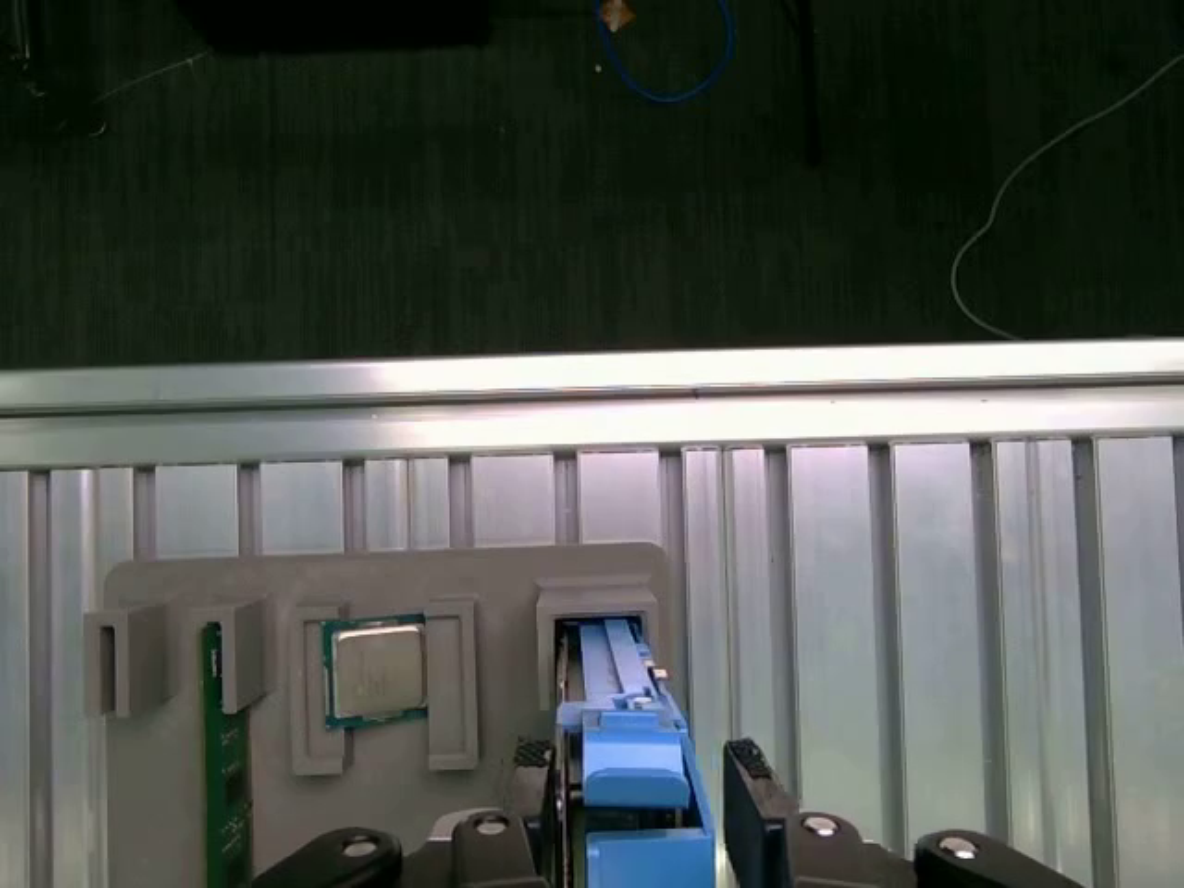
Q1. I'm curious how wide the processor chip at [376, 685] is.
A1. 3.3 centimeters

